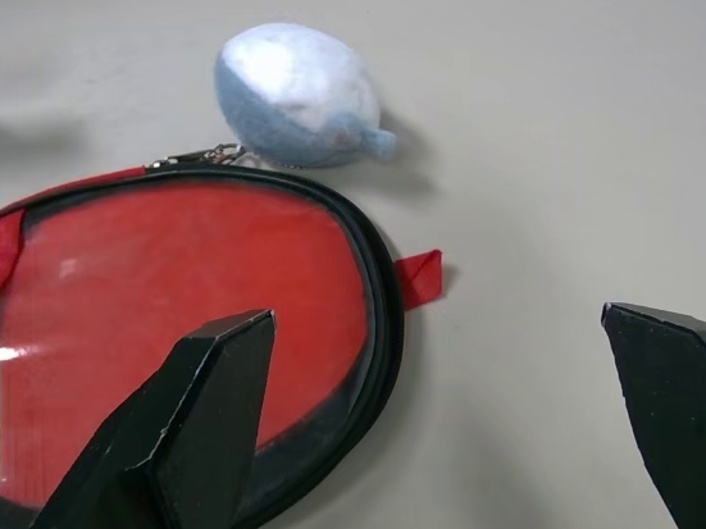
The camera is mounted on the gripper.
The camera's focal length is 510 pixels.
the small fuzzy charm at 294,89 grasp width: 7.1cm
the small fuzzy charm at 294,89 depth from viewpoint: 21.6cm
